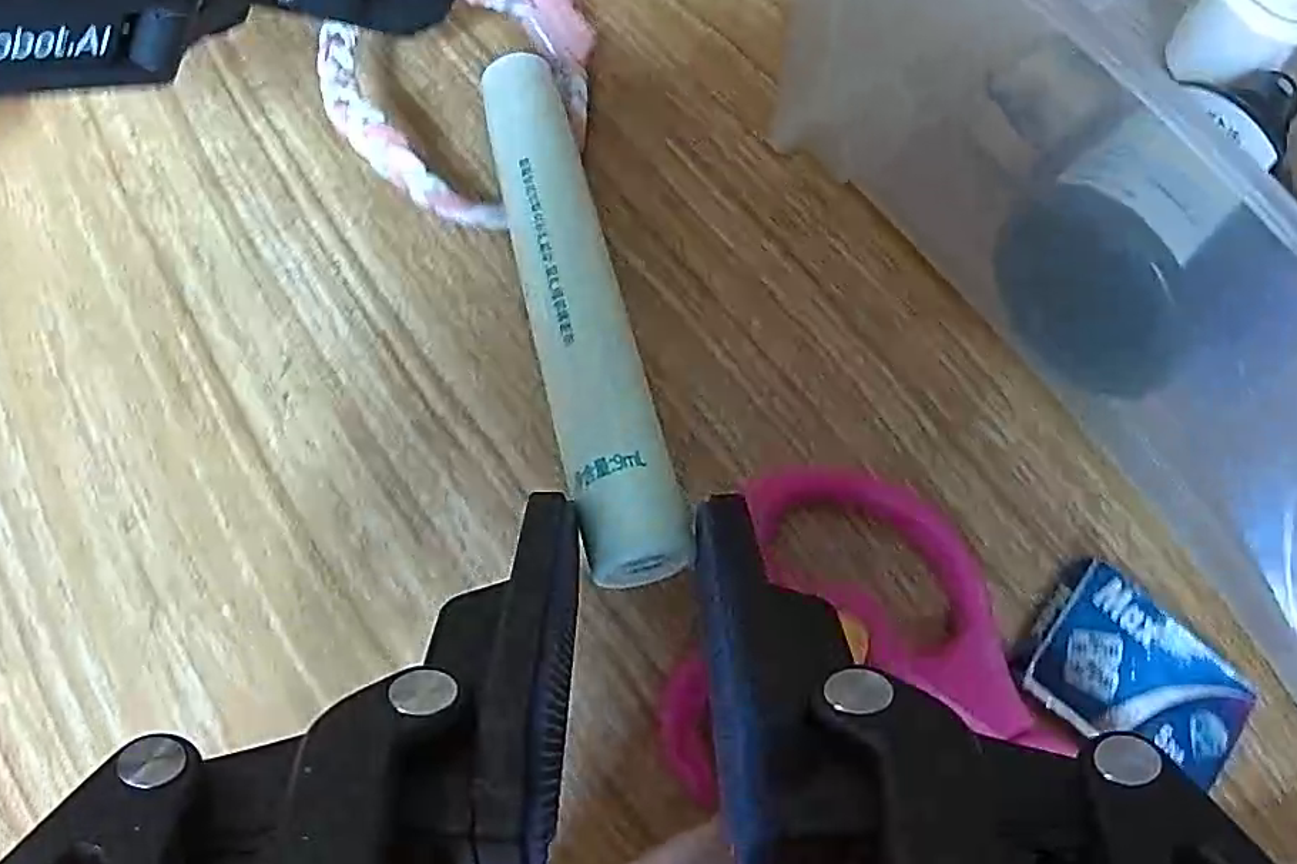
**The glue stick at pixel (623, 491) width?**
15mm

**Estimate, in the real 3D scene, the distance from the blue eraser at pixel (1106, 657) to the glue stick at pixel (623, 491).
A. 89mm
B. 171mm
C. 47mm
D. 327mm**
A

